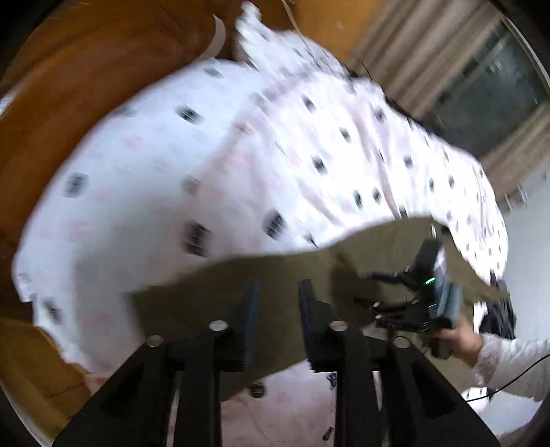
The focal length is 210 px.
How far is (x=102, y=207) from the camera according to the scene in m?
0.191

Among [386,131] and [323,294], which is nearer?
[323,294]

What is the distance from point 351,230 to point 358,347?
1.139 ft

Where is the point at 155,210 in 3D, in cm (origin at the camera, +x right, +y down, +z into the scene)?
(-14.1, -2.4, 22.0)

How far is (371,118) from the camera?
451mm

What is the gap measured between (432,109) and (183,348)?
2.337m

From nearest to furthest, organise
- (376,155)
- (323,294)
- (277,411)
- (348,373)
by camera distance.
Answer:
(348,373) → (277,411) → (323,294) → (376,155)

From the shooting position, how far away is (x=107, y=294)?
17.5 centimetres

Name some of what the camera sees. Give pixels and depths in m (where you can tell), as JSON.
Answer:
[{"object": "white sleeve", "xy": [509, 364]}, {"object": "bed", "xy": [144, 179], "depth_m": 0.222}]

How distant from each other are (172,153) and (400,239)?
488 millimetres

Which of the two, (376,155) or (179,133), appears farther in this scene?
(376,155)

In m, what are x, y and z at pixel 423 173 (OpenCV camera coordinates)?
(0.433, -0.170, 0.493)

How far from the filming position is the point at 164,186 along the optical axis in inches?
9.12

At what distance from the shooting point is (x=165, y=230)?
222 mm

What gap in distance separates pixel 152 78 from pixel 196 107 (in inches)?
7.19

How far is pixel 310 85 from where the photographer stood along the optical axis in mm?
404

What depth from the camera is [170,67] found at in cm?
32.8

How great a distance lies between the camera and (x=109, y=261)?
0.183m
